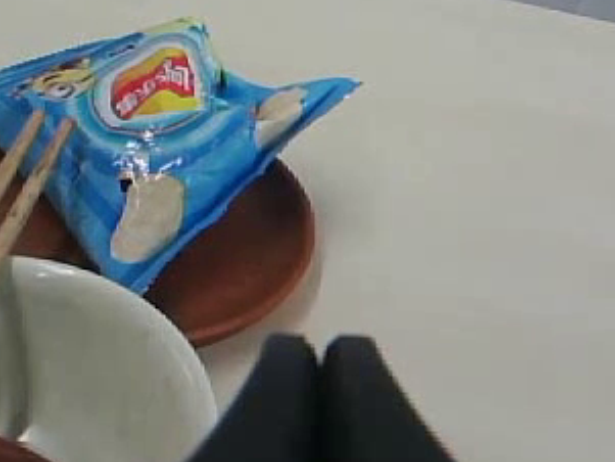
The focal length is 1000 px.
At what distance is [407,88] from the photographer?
1.812 feet

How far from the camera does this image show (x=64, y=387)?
323 mm

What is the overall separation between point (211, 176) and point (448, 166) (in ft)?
0.528

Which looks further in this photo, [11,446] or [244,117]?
[244,117]

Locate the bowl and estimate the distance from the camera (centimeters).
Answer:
[101, 391], 31.7 centimeters

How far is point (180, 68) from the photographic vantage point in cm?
39.7

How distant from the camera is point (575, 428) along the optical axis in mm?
379

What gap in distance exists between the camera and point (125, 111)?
38.2cm

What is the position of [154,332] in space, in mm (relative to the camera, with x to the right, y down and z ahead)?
(-46, 30, 303)

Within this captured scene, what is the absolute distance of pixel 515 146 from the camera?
524 millimetres

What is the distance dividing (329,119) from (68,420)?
241 mm

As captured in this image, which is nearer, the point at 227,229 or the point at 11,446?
the point at 11,446

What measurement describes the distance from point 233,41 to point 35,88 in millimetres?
182

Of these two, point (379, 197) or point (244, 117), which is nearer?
point (244, 117)

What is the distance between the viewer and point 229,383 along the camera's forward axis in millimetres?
367

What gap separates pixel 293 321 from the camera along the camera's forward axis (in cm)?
39.6

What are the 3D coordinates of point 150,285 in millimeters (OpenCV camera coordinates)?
(-58, 20, 371)

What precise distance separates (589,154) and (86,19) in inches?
11.14
